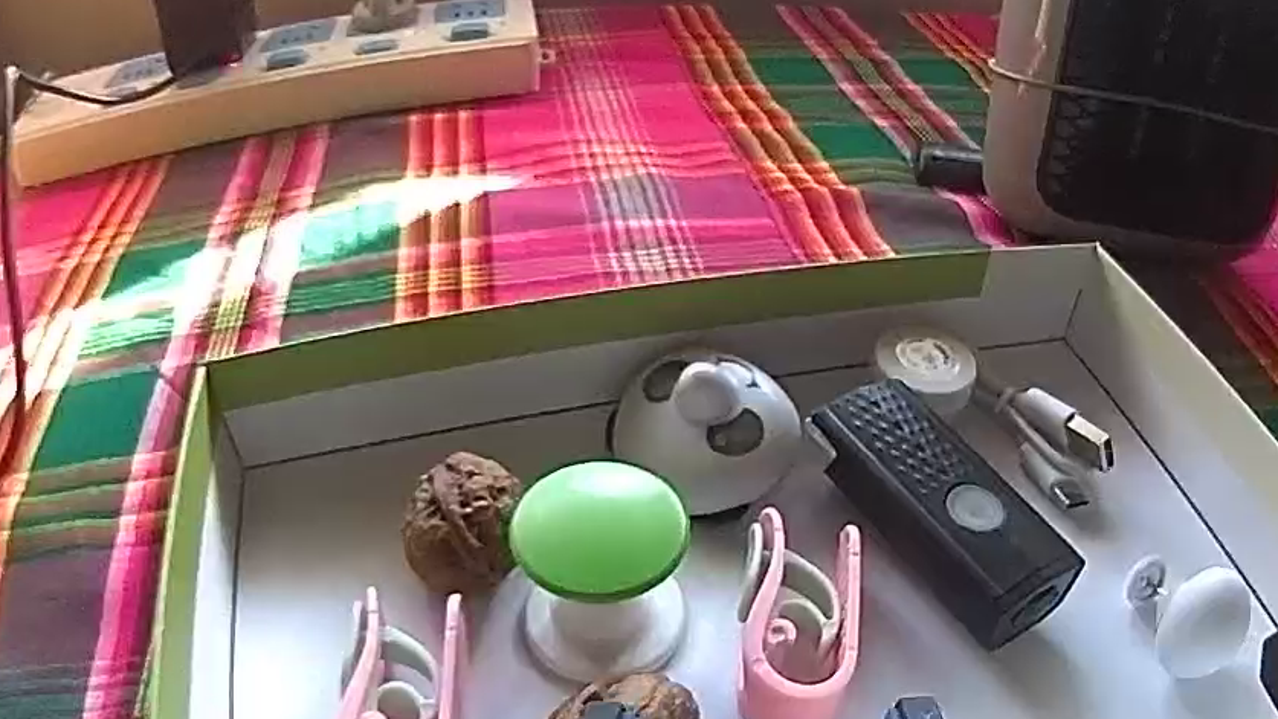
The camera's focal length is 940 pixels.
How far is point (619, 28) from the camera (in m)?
0.439
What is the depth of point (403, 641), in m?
0.169
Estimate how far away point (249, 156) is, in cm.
33.2
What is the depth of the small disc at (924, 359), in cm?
24.7
